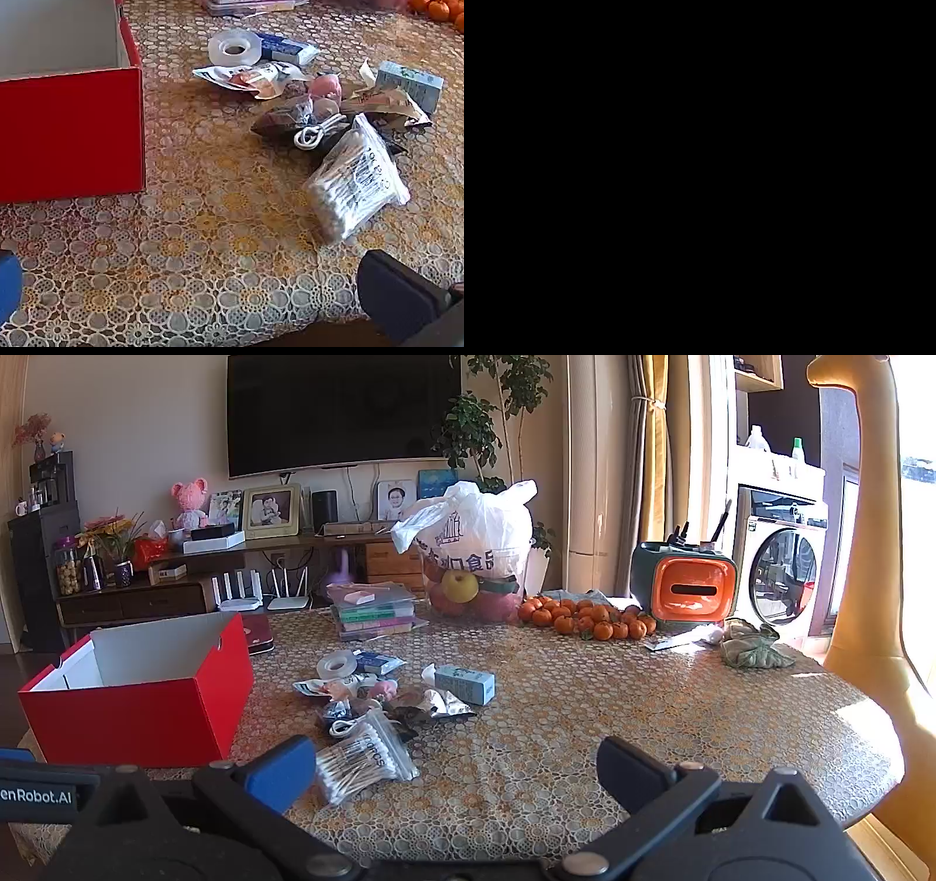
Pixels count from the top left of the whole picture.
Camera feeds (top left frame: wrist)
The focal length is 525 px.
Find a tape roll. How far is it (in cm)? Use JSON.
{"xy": [234, 47], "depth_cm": 59.0}
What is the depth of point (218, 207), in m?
0.386
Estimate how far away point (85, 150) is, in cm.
36.1
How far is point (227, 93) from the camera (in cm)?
52.1
